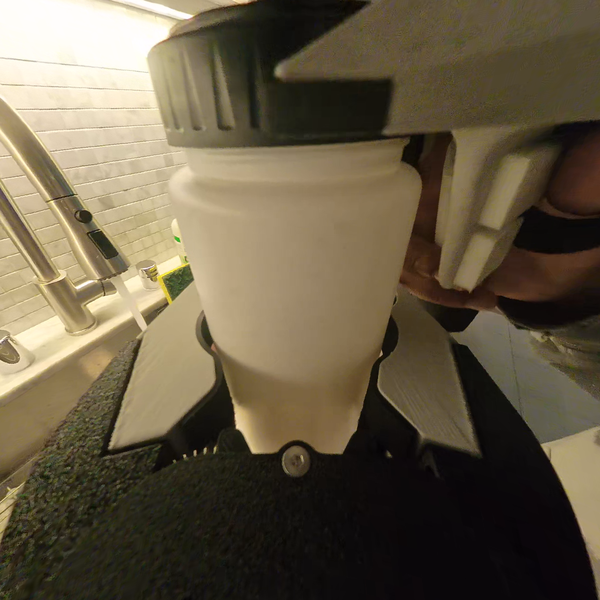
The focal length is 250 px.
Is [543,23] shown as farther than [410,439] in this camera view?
No

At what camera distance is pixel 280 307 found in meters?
0.07

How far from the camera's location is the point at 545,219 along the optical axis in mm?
72

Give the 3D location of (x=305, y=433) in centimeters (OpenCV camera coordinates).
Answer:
(0.2, 5.3, 10.0)

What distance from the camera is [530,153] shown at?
0.05 meters

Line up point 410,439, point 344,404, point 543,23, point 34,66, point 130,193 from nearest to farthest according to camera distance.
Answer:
point 543,23 → point 410,439 → point 344,404 → point 34,66 → point 130,193

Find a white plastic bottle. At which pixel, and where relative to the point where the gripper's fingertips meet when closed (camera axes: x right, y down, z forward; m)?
(292, 243), offset (-0.002, 0.002, -0.097)

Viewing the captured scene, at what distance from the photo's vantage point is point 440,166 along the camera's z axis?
100 millimetres

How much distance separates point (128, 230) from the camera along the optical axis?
579 millimetres

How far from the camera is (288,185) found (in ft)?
0.17

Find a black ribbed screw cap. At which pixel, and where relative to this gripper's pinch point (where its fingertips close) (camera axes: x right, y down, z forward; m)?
(243, 91), offset (-0.010, -0.021, -0.110)

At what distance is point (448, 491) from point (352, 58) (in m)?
0.07

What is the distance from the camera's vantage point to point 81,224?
25.5 cm

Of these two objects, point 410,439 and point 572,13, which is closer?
point 572,13

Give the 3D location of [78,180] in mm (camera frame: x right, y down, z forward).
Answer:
(-410, -221, 466)

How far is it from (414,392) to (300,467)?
0.04 meters

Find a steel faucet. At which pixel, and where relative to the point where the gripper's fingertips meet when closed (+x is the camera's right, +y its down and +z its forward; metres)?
(48, 194), offset (-0.239, -0.086, 0.087)

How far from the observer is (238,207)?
2.08 inches

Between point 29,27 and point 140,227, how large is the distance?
0.32 m

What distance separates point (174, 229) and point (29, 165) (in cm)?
36.5
